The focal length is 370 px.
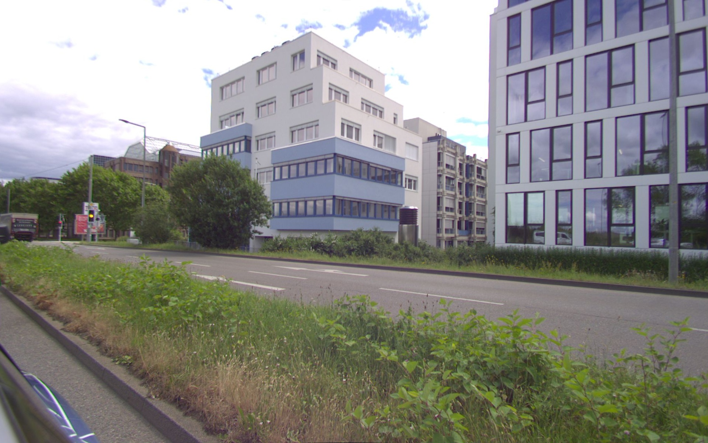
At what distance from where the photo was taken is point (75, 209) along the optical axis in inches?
2621

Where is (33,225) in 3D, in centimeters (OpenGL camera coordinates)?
(-3839, -61, -4479)

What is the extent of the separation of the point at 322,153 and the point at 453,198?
117 feet

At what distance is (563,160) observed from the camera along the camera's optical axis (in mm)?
20410

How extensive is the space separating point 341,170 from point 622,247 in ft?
84.1

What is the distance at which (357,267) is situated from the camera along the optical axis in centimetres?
1404

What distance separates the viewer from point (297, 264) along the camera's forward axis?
50.6 ft

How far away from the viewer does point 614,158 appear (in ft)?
61.6

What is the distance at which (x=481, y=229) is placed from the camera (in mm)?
74825

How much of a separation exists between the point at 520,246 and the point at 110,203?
69992 millimetres

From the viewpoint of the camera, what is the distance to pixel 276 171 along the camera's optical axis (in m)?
38.1

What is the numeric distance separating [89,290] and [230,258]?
13.9 meters

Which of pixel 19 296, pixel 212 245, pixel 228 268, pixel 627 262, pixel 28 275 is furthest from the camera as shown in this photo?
pixel 212 245

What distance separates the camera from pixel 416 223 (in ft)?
82.1

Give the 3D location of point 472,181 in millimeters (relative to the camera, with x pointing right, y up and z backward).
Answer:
(23607, 7122, -69775)

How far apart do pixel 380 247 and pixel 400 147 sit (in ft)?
73.7

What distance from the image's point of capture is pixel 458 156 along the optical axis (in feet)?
208

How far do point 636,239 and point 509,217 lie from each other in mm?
6209

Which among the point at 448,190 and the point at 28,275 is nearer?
the point at 28,275

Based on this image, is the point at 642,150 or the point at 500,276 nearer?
the point at 500,276

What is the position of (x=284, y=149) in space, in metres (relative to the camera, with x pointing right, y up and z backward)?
(-6.33, 6.86, -36.65)

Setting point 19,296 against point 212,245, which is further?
point 212,245

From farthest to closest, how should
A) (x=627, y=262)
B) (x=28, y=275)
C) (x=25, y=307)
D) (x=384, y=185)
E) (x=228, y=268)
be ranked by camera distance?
(x=384, y=185)
(x=627, y=262)
(x=228, y=268)
(x=28, y=275)
(x=25, y=307)
